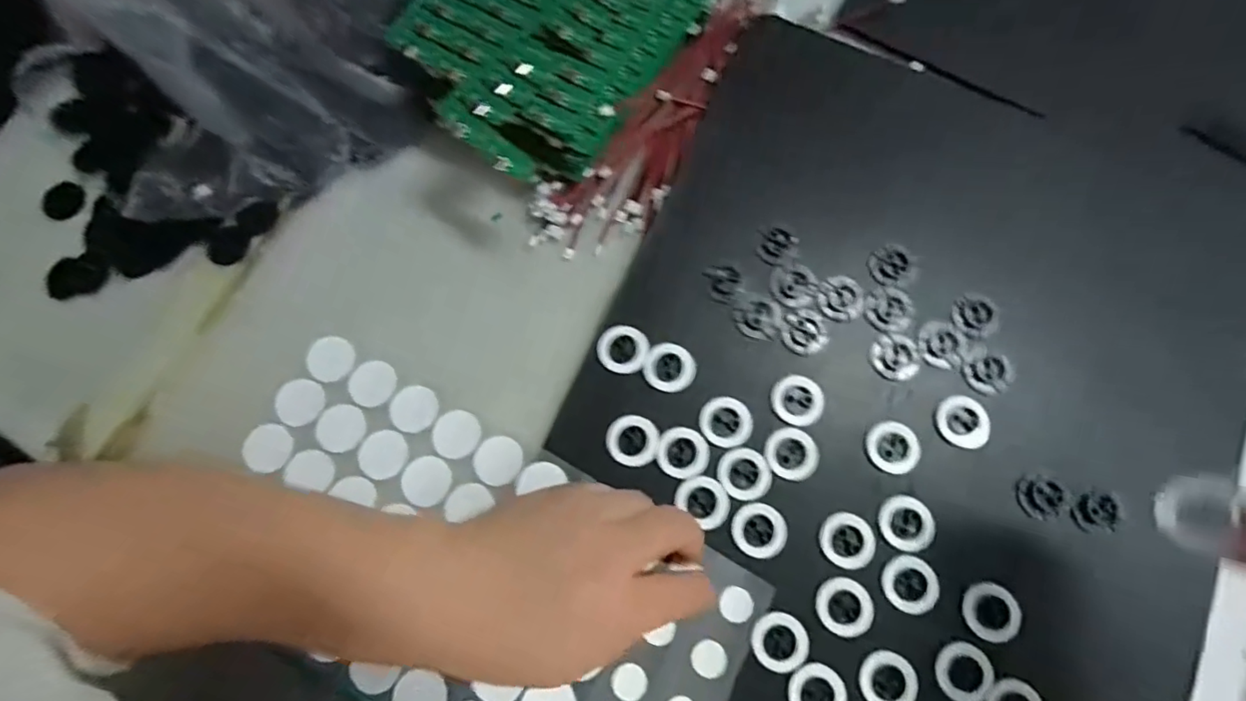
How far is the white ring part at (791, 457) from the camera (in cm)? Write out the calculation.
Opposite edges: (763, 454), (819, 454)
Physical size ≈ 3.1 cm
Size in the image = 819 − 763 = 56 px
Focal length ≈ 550 px
Depth = focal length × physical size ÷ size in the image = 550 × 3.1 ÷ 56 = 30.4 cm
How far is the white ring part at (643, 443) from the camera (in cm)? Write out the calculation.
Opposite edges: (605, 441), (658, 441)
Physical size ≈ 3.1 cm
Size in the image = 658 − 605 = 53 px
Depth = focal length × physical size ÷ size in the image = 550 × 3.1 ÷ 53 = 32.2 cm
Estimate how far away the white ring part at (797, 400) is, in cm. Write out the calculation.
Opposite edges: (770, 400), (825, 400)
Physical size ≈ 3.2 cm
Size in the image = 825 − 770 = 55 px
Depth = focal length × physical size ÷ size in the image = 550 × 3.2 ÷ 55 = 32.0 cm
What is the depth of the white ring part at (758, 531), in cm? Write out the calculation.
Opposite edges: (730, 530), (787, 530)
Physical size ≈ 3.1 cm
Size in the image = 787 − 730 = 57 px
Depth = focal length × physical size ÷ size in the image = 550 × 3.1 ÷ 57 = 29.9 cm
